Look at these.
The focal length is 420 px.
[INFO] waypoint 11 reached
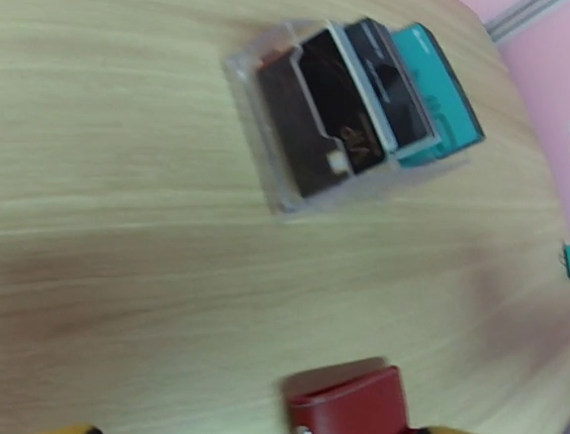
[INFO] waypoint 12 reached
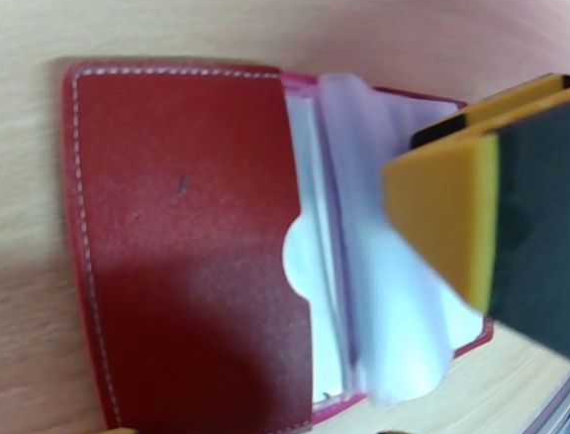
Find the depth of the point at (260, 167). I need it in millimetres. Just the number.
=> 106
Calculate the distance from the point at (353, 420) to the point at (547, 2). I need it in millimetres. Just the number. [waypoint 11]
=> 830
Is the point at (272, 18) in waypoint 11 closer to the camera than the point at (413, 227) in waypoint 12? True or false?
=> false
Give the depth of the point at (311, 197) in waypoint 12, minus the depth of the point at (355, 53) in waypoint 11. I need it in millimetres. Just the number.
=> -110
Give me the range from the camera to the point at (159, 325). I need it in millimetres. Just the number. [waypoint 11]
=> 168
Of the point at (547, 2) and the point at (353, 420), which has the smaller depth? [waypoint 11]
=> point at (353, 420)
